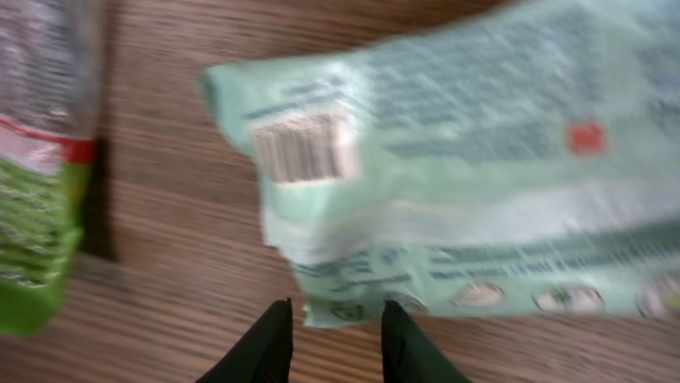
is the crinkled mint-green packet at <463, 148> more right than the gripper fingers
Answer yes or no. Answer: Yes.
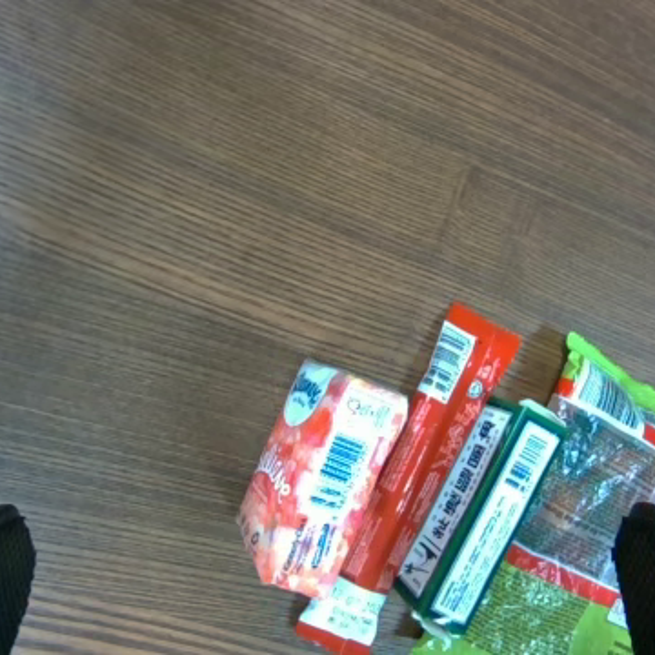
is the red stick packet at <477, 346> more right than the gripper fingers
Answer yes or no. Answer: Yes.
